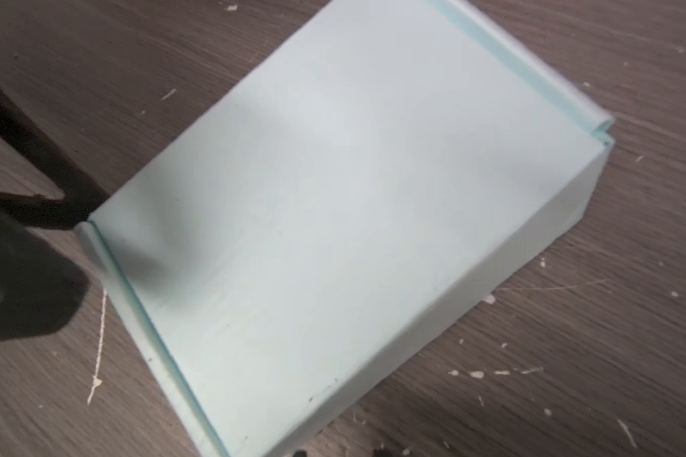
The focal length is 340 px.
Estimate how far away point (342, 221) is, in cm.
10.7
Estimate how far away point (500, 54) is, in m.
0.109
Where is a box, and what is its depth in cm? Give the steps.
Pixel: (396, 162)
Edge pixels: (148, 365), (527, 49)
Size in the image = √((527 − 148)² + (365 − 49)²) = 493 px
Real size ≈ 15.3 cm
Depth = focal length × real size ÷ size in the image = 340 × 15.3 ÷ 493 = 10.6 cm
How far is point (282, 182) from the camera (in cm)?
11.3
